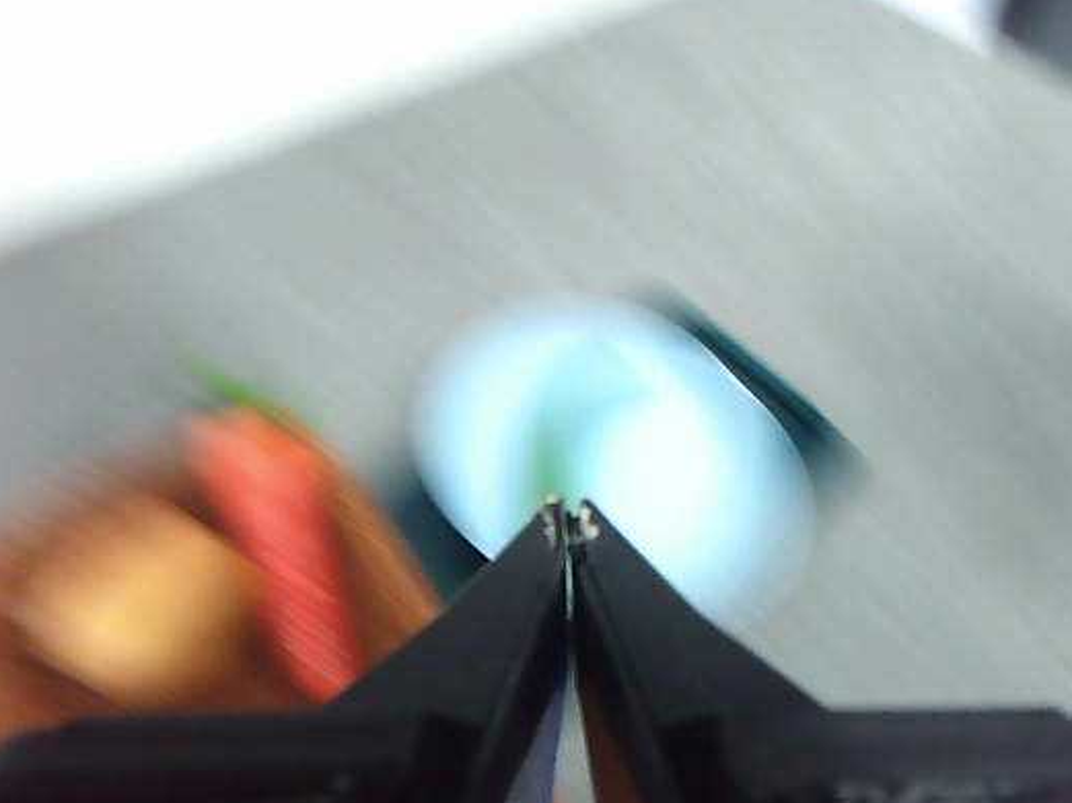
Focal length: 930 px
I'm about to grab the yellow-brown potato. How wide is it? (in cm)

Around 10.2 cm

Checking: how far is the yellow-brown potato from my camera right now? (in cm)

Around 43.0 cm

